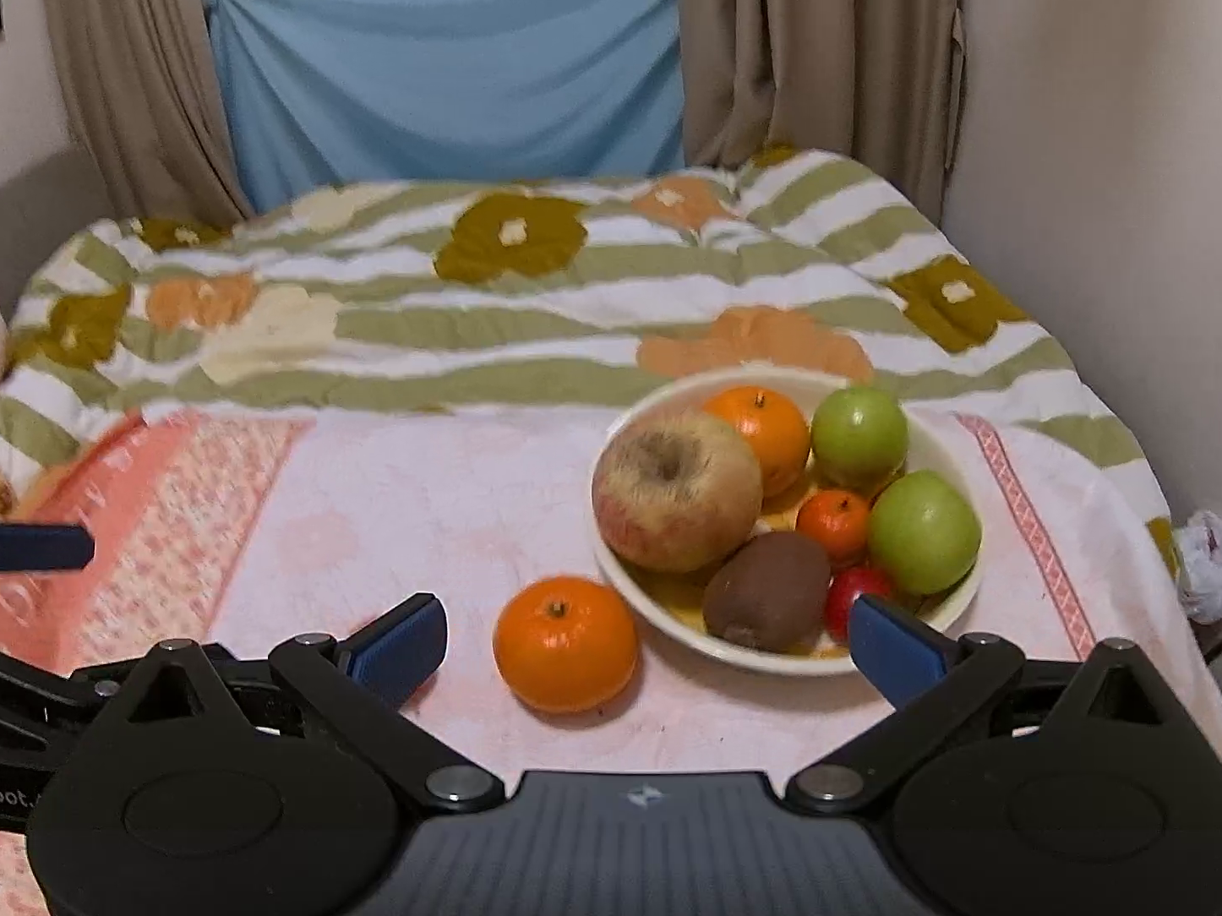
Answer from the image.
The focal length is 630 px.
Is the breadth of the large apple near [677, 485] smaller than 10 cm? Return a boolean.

true

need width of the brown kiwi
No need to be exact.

around 5 cm

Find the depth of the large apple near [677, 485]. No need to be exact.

around 25 cm

